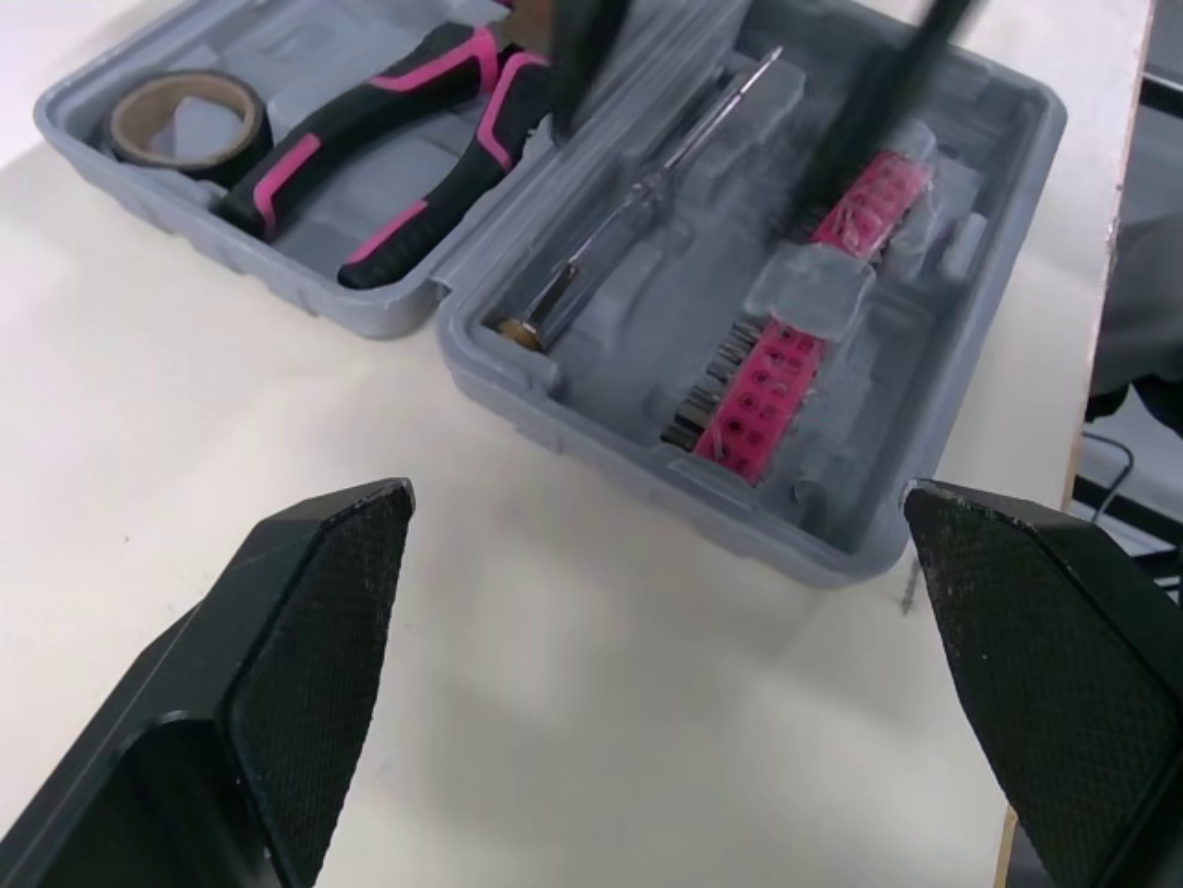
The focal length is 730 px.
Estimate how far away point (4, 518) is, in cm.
15.8
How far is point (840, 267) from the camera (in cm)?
19.5
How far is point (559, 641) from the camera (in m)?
0.157
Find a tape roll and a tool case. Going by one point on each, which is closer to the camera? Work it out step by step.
Tape roll: pixel (145, 110), depth: about 20.4 cm
Tool case: pixel (597, 398), depth: about 17.8 cm
Comparison: 17.8 < 20.4
Closer to the camera: tool case
